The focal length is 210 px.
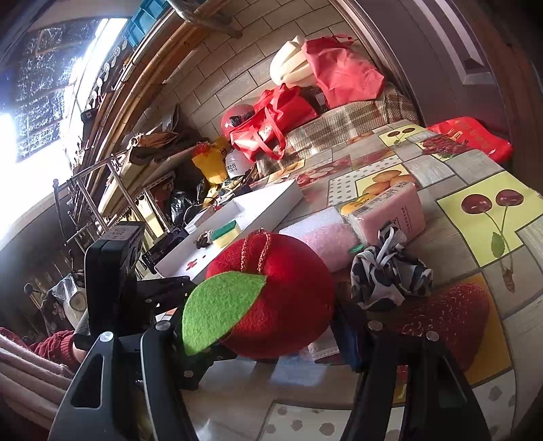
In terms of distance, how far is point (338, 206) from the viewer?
1.066 ft

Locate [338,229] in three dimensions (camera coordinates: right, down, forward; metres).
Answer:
(0.065, 0.000, 0.190)

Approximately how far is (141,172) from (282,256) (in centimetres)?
123.0

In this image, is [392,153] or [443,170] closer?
[443,170]

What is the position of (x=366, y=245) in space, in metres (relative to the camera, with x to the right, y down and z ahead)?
(0.084, 0.013, 0.168)

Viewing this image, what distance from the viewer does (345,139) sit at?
2.410ft

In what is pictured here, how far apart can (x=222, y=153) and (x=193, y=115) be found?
0.453 metres

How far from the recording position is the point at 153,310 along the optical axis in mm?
173

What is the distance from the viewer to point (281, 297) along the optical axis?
83mm

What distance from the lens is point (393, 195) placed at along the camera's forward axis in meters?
0.161

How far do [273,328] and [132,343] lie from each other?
0.206 ft

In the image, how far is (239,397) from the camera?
12.8cm

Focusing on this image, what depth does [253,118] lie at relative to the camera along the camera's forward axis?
33.31 inches

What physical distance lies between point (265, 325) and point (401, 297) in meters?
0.095

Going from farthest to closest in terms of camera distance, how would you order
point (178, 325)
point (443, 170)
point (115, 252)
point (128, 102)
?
1. point (128, 102)
2. point (443, 170)
3. point (115, 252)
4. point (178, 325)

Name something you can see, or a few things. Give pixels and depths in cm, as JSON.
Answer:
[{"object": "cow-print scrunchie", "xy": [387, 275], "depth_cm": 12.8}, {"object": "red plush apple", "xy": [288, 288], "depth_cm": 8.5}]

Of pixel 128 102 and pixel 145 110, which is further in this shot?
pixel 145 110

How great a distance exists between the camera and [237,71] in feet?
3.257
